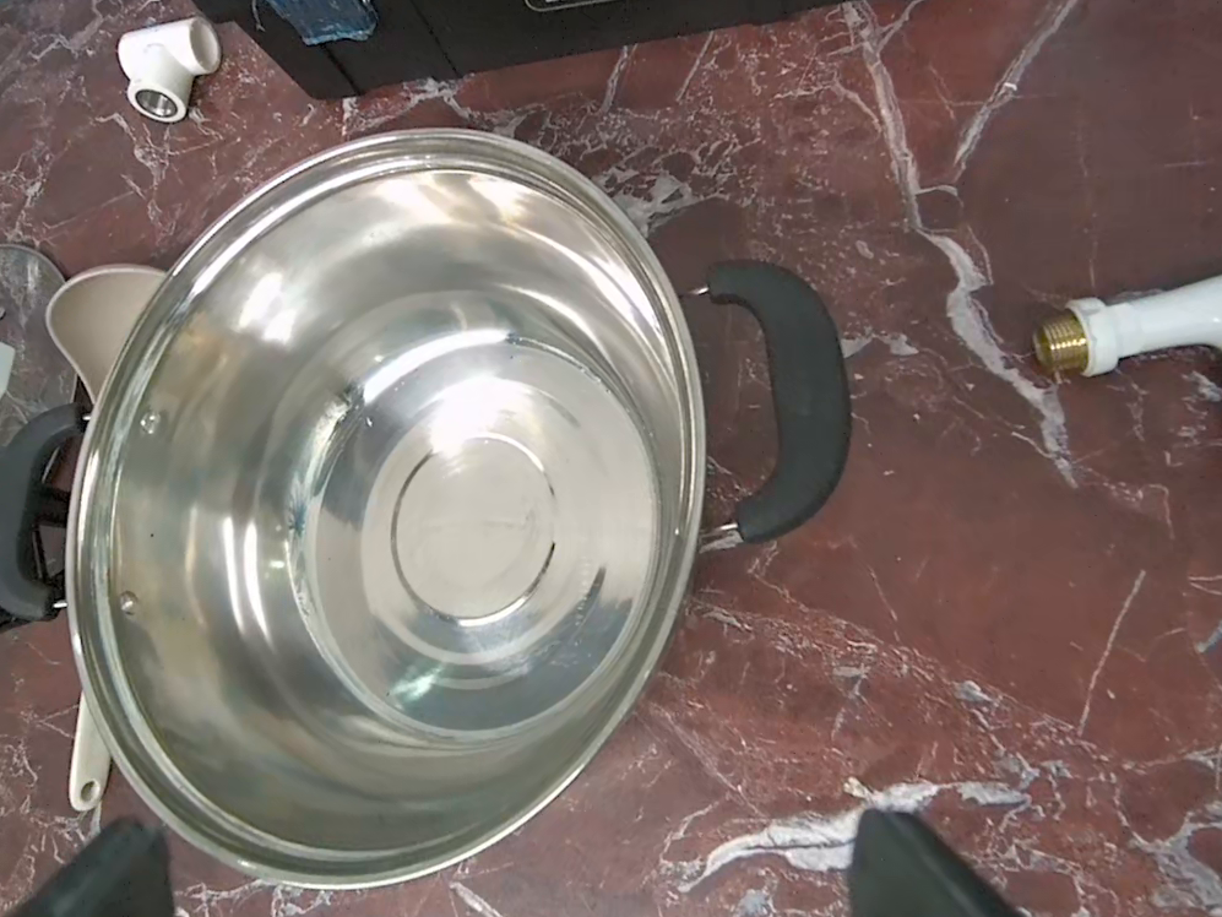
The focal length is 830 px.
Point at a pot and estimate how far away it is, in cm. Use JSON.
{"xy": [387, 535], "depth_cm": 42.0}
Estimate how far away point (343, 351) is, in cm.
42.2
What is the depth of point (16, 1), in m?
0.714
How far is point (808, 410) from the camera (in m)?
0.241
